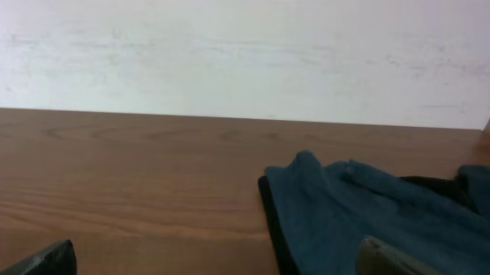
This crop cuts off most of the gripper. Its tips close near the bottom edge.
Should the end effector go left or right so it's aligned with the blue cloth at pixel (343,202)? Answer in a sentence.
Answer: Compared with the jaws, the blue cloth at pixel (343,202) is off to the right.
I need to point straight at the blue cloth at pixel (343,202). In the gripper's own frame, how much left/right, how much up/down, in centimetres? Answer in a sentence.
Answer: The sideways and vertical offset from the gripper's axis to the blue cloth at pixel (343,202) is 16.0 cm to the right and 12.8 cm down.
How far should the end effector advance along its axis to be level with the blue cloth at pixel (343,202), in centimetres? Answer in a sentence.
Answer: Along the gripper's pointing direction, the blue cloth at pixel (343,202) lies ahead of the fingertips by 23.0 cm.
